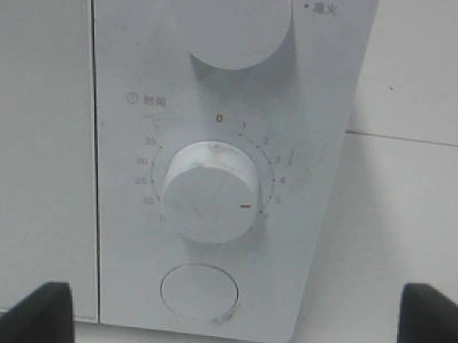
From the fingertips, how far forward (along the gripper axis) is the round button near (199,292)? 12.4 centimeters.
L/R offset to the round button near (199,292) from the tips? 1.5 centimeters left.
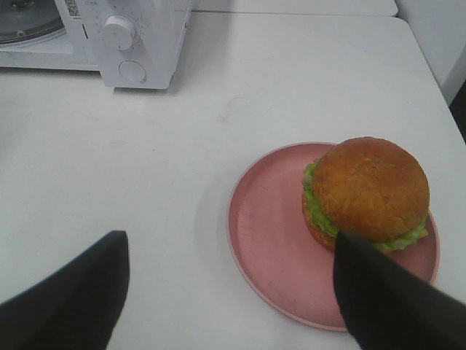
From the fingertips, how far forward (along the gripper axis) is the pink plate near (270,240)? 21.7 centimeters.
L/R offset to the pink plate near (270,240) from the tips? 4.2 centimeters right.
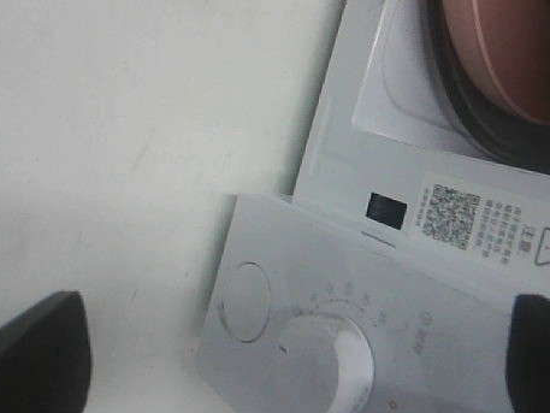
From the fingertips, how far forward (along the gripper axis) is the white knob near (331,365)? 7.3 centimeters.
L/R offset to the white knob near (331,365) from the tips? 1.2 centimeters right.
